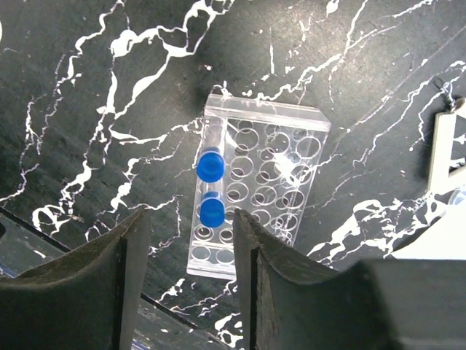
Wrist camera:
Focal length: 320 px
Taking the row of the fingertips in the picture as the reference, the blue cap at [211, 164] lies above it.
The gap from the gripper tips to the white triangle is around 19cm.
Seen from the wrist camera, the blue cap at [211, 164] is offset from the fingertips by 1cm to the right.
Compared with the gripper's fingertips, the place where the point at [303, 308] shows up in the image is lower.
